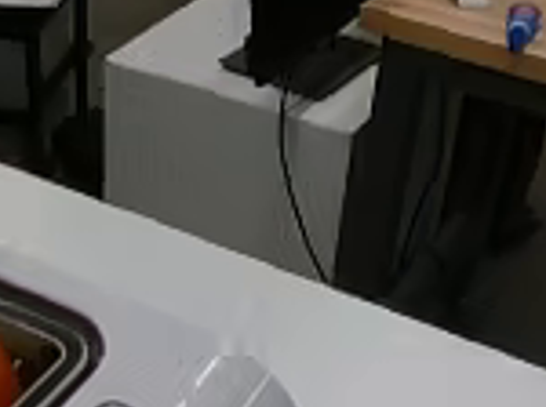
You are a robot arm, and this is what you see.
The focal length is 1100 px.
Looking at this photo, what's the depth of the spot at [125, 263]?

About 69.4 cm from the camera.

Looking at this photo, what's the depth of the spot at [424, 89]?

About 128.5 cm from the camera.

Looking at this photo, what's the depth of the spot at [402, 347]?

About 65.5 cm from the camera.

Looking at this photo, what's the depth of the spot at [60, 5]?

About 200.0 cm from the camera.

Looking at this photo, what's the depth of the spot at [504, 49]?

About 118.0 cm from the camera.

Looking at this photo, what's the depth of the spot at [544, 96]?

About 119.2 cm from the camera.

